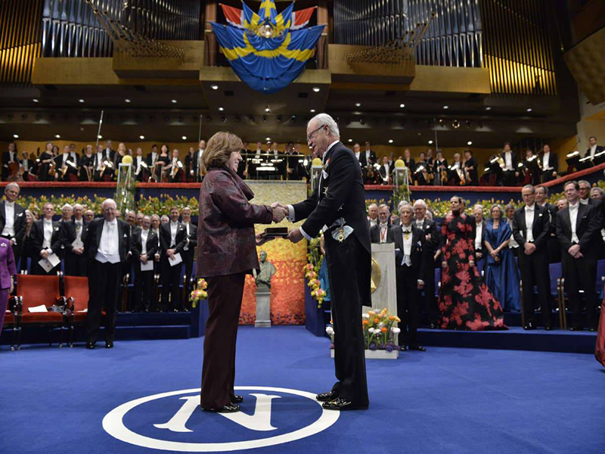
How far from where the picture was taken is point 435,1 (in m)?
15.3

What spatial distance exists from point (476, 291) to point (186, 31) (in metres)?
13.3

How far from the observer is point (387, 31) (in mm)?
14414

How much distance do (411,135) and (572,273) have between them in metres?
11.9

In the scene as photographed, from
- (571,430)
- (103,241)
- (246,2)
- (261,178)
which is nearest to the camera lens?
(571,430)

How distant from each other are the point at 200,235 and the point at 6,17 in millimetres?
17804

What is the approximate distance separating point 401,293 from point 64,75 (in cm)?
1321

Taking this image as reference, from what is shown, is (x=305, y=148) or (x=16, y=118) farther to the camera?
(x=305, y=148)

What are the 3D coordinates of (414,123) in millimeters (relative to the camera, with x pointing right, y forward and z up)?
(3932, 15961, 3639)

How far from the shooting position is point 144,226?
23.3ft

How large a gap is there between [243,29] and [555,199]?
31.3 ft

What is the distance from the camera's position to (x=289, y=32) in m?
13.2

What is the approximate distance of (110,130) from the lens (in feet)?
53.4

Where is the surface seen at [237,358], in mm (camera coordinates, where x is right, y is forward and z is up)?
(-622, 4355, -1262)

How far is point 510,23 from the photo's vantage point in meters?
16.1

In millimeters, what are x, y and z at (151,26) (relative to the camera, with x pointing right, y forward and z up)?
(-4842, 14531, 6444)

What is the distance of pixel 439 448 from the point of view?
1.79 m

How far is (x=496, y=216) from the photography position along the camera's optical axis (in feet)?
22.4

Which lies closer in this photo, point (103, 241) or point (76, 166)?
point (103, 241)

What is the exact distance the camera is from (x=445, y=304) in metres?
5.66

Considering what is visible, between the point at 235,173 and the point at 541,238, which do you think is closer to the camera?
the point at 235,173

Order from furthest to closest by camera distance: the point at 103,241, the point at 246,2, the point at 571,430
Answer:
the point at 246,2 → the point at 103,241 → the point at 571,430

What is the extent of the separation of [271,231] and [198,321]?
437 cm
